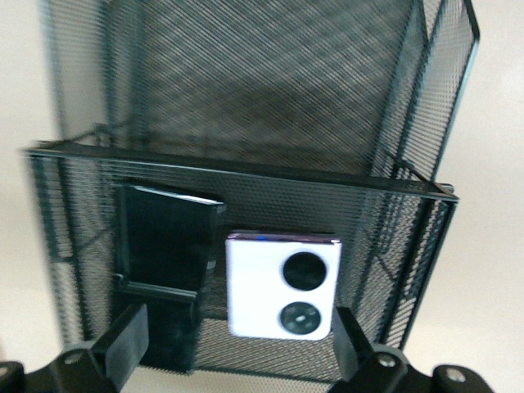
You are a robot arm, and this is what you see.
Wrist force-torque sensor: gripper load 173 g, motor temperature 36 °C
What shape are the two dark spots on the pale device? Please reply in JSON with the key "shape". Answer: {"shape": "circle"}
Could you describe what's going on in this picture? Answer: A black wire container stands against a pale, plain background. Inside it are a glossy black object and a pale device with two dark circles on it. The dark jaws of a gripper reach in from the bottom edge.
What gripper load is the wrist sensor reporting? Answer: The gripper load is 173 g.
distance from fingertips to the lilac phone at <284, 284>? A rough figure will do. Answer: roughly 6 cm
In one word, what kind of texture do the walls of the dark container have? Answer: Mesh
